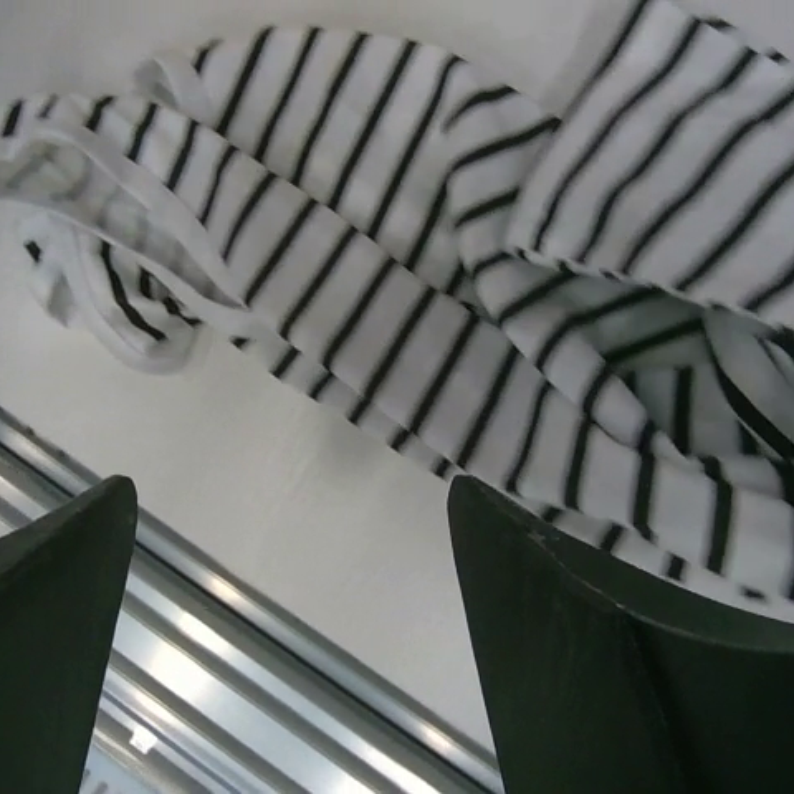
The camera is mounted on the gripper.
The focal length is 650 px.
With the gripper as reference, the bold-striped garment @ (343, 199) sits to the right.
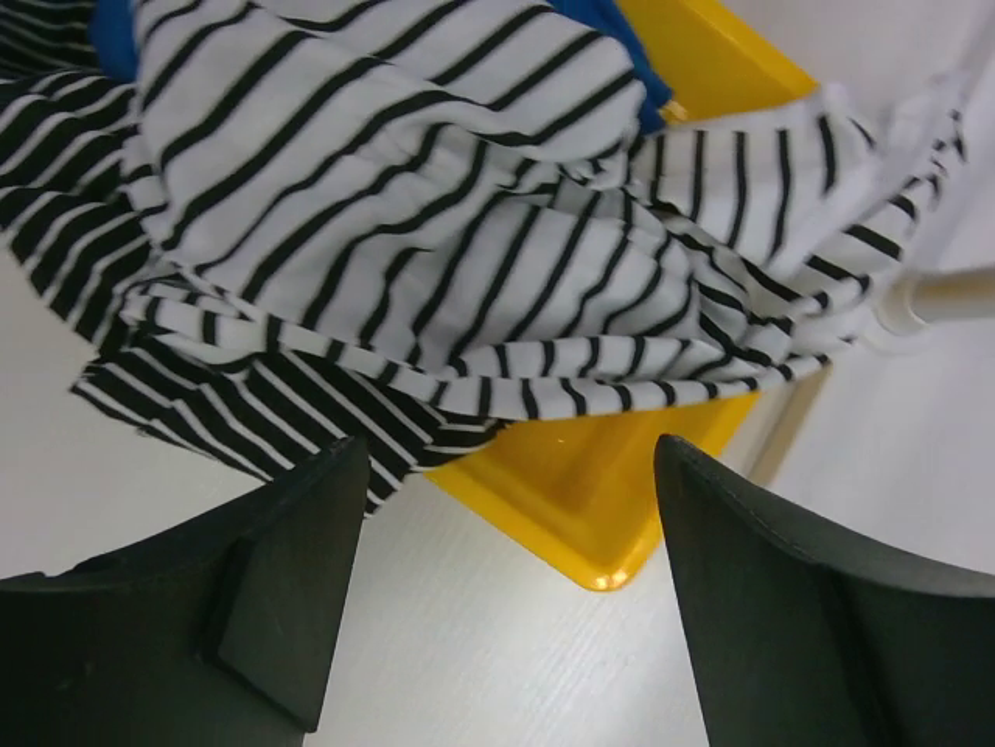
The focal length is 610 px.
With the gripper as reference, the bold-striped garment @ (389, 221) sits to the left.
